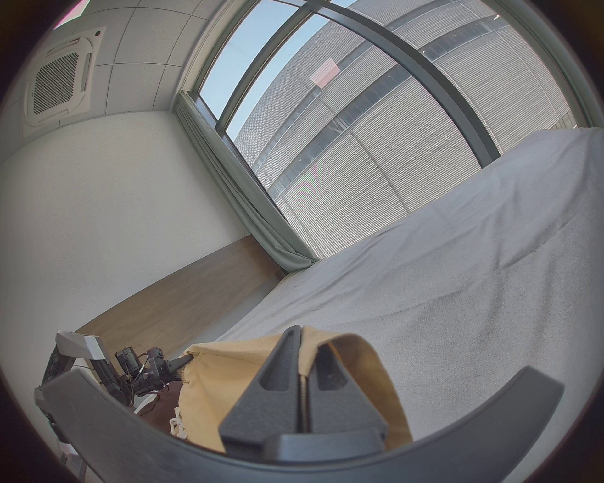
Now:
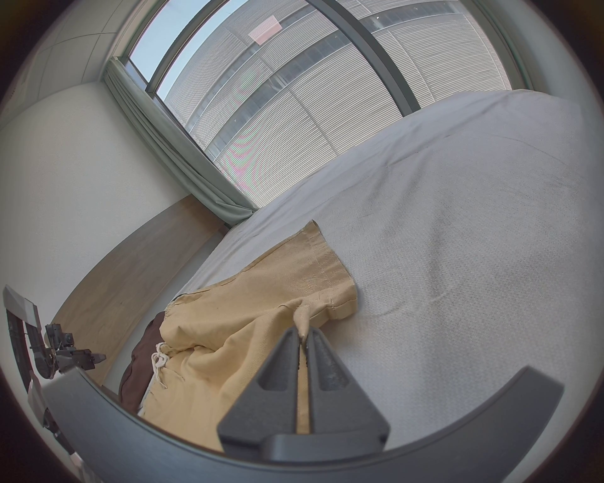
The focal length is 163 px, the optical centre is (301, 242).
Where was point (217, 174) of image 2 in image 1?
[279, 220]
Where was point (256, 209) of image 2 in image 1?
[315, 260]
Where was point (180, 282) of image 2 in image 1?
[226, 322]
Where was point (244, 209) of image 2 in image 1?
[303, 258]
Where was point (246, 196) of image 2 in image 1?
[306, 243]
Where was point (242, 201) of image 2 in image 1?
[302, 249]
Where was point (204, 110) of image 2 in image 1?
[271, 153]
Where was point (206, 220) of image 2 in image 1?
[263, 263]
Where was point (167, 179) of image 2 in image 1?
[230, 216]
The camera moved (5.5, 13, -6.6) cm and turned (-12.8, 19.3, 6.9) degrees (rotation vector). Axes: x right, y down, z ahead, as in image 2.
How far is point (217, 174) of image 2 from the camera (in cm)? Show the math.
Match in image 1: (279, 220)
Lens distortion: too large to triangulate
Depth by eye ≈ 108.6 cm
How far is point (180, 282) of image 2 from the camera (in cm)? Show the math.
Match in image 1: (226, 322)
Lens distortion: too large to triangulate
Depth by eye ≈ 88.5 cm
